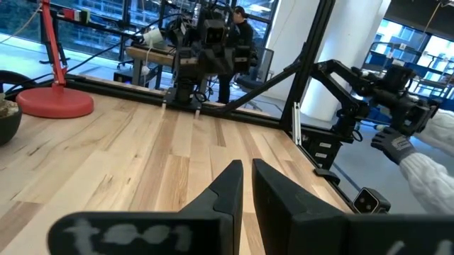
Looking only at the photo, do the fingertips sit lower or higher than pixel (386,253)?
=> Higher
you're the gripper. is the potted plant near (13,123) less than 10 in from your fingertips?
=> No
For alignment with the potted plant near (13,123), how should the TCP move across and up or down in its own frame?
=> Left by 14.1 in / down by 2.3 in
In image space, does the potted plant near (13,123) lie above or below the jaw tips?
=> Above
